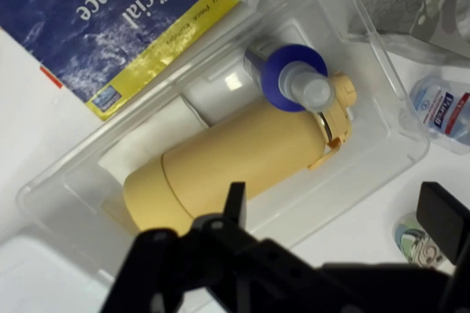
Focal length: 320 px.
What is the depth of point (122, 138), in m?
0.364
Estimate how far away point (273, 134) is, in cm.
31.5
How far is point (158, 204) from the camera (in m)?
0.304
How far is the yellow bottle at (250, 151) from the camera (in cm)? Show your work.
Real size ≈ 25.7 cm
Opposite edges: (129, 213), (356, 99)
Size in pixels = sqrt((356 - 129)^2 + (213 - 99)^2) = 254 px
Depth = focal length * real size / size in pixels = 320 * 25.7 / 254 = 32.4 cm
